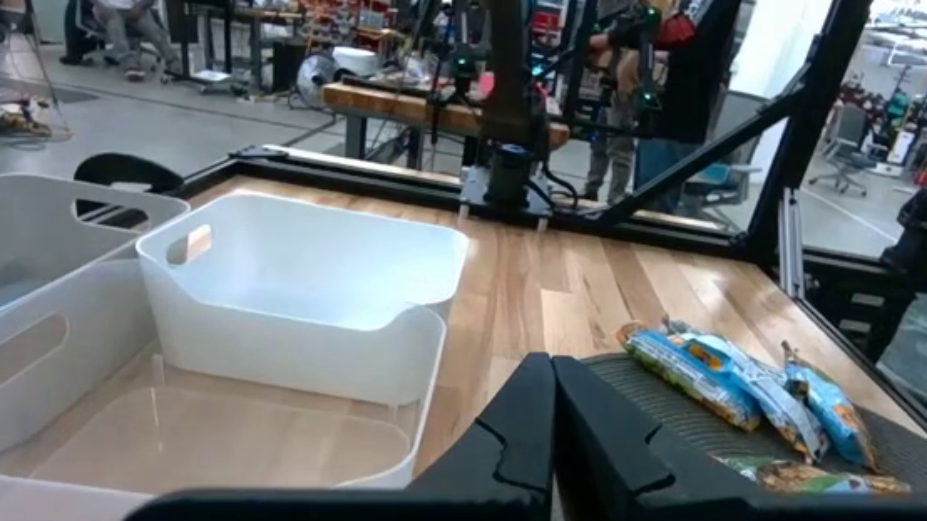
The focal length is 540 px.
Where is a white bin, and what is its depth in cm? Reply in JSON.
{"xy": [317, 275], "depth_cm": 45.4}
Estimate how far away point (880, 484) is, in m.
0.340
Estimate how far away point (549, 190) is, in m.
0.748
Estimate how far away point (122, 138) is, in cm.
266.9
